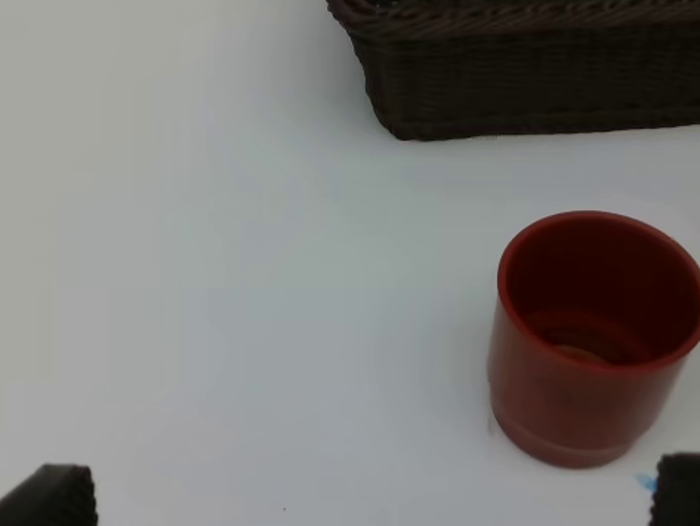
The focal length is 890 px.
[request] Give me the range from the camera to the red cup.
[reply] Looks like 442 millimeters.
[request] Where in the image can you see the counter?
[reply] column 165, row 280
